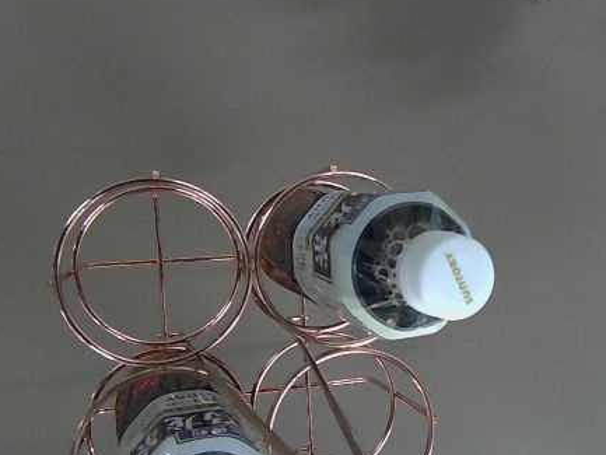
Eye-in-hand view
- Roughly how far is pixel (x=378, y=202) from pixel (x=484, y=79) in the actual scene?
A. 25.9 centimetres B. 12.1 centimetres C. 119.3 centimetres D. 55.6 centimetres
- A.
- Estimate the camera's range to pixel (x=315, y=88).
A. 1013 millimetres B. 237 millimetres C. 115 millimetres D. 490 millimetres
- D.
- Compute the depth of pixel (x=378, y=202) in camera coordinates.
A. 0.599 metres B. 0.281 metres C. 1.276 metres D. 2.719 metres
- B.
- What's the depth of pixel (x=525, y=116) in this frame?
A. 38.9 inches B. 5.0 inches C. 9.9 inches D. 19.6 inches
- D.
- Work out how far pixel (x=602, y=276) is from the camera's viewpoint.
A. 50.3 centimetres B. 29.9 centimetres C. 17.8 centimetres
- A.
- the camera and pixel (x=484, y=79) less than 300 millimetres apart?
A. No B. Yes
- A.
